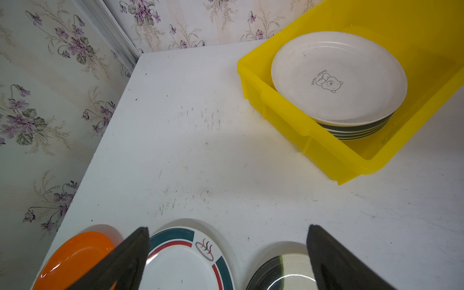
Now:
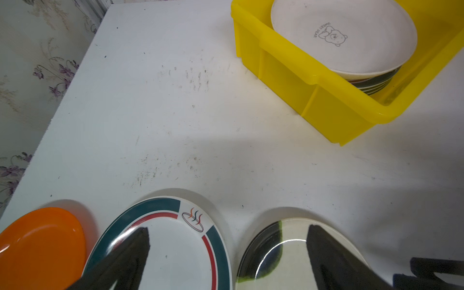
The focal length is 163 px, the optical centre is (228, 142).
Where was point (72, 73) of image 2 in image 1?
[110, 112]
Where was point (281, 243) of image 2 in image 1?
[283, 277]
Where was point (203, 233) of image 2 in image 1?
[213, 262]
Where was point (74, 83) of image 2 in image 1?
[112, 123]
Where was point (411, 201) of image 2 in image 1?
[412, 242]
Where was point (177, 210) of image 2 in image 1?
[191, 240]
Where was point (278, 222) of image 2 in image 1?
[279, 257]
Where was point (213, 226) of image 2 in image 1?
[221, 256]
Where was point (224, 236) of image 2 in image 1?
[232, 266]
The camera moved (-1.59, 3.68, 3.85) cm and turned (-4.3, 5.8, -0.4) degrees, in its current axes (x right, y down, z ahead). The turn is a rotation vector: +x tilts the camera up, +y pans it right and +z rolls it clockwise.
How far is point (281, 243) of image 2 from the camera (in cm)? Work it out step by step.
Match in image 1: (283, 277)
Lens distortion: small, but non-square pixels can throw off triangulation
Depth ≈ 20.1 cm
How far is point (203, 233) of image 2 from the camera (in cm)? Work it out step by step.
Match in image 1: (213, 262)
Lens distortion: small, but non-square pixels can throw off triangulation
Depth ≈ 20.7 cm
